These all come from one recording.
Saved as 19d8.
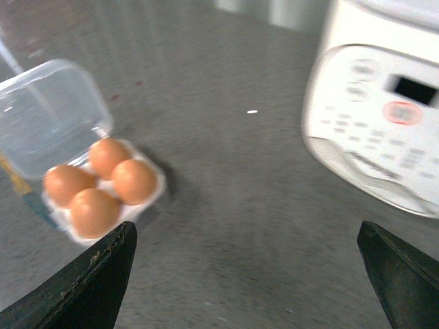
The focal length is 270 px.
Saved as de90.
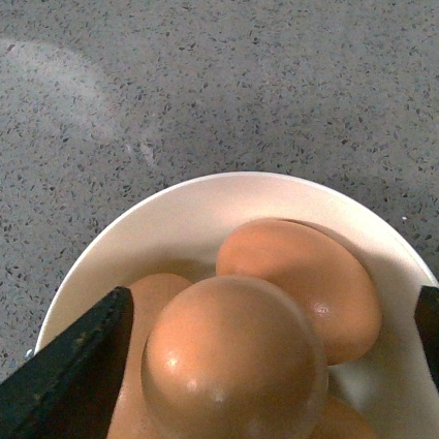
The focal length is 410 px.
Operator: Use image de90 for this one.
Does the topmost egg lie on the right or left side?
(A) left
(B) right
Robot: B
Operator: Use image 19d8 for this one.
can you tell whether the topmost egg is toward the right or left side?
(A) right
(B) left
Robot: B
